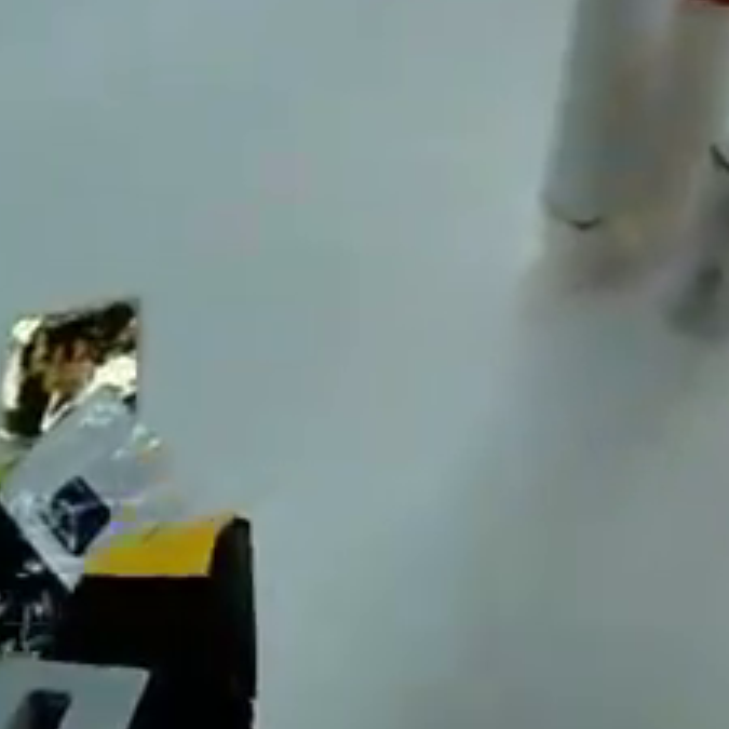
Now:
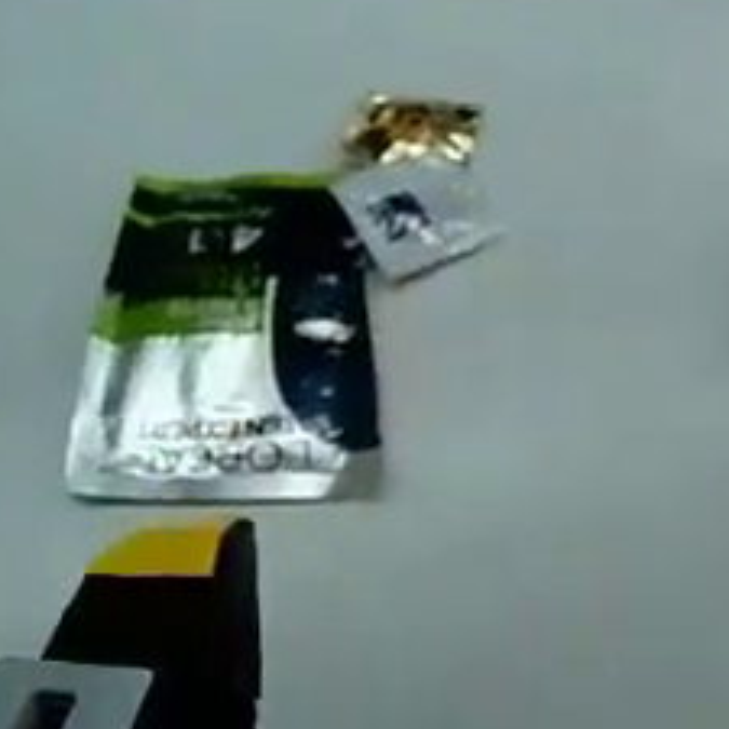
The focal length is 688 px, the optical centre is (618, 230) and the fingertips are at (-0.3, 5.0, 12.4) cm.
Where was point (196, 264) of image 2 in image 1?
out of view
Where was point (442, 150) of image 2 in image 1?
[103, 387]
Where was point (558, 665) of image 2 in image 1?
out of view
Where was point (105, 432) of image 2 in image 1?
out of view
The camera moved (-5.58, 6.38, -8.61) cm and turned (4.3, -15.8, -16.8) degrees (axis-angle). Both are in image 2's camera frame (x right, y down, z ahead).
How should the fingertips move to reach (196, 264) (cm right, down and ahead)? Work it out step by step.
Match in image 1: out of view, so can't triangulate
Estimated depth ≈ 23.6 cm
Right of the camera ≈ -16.8 cm
Down from the camera ≈ 1.3 cm
From the fingertips = (right, down, depth) - fingertips = (-16.8, 1.3, 23.6) - (-0.3, 5.0, 12.4) = (-16.5, -3.7, 11.2) cm
Between the fingers? no
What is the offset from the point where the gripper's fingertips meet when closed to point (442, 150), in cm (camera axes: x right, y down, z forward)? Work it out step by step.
Match in image 1: (103, 387)
Lens distortion: large, but it mostly cancels out here
Corrected for the turn = (103, 387) rotated by (-4.3, 15.8, 16.8) degrees = (322, 304)
Parallax in y = 304 - 150 = 154 px
Pixels from centre = 304 - 230 = 74 px
Depth = (focal length · move down - pixels from centre · move ahead) / parallax = (688 · 6.38 - 74 · (-8.61)) / 154 = (4389.44 - (-637.14)) / 154 = 5026.58 / 154 = 32.6 cm
Right of the camera ≈ -8.6 cm
Down from the camera ≈ -3.9 cm
From the fingertips = (right, down, depth) - fingertips = (-8.6, -3.9, 32.6) - (-0.3, 5.0, 12.4) = (-8.3, -8.9, 20.2) cm
Between the fingers? no
